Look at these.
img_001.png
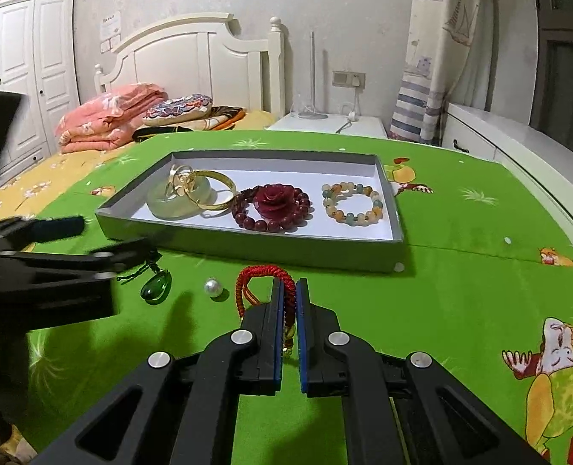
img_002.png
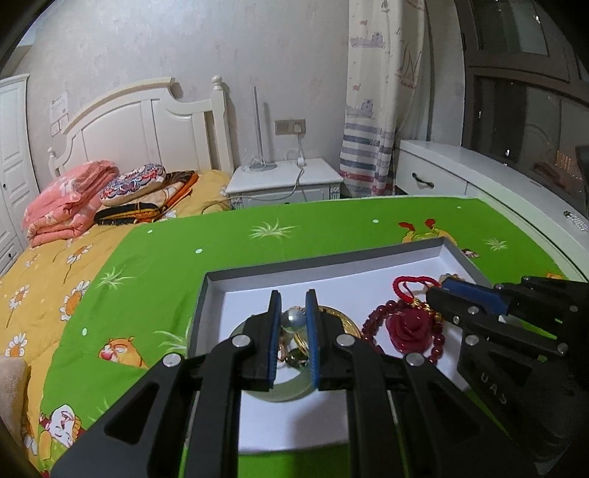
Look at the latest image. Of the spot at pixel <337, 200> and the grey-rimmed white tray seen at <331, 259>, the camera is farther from the spot at pixel <337, 200>.
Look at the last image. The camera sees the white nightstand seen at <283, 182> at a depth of 38.2 inches.
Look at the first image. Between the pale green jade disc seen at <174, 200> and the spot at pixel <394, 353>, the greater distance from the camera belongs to the pale green jade disc seen at <174, 200>.
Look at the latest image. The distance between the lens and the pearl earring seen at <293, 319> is 4.3 inches.
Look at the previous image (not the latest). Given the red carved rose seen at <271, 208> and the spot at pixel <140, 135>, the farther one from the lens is the spot at pixel <140, 135>.
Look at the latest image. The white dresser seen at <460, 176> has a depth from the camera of 19.2 inches.
